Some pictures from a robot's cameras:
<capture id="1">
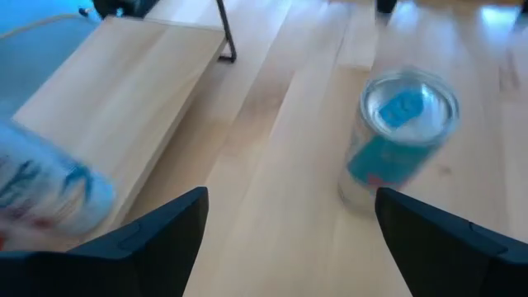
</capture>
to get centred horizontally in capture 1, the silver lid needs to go left.
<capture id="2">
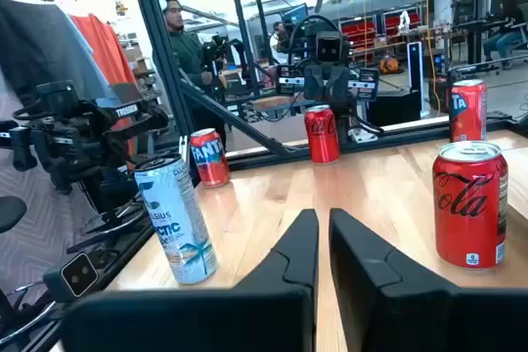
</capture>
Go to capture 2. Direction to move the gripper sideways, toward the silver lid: right.
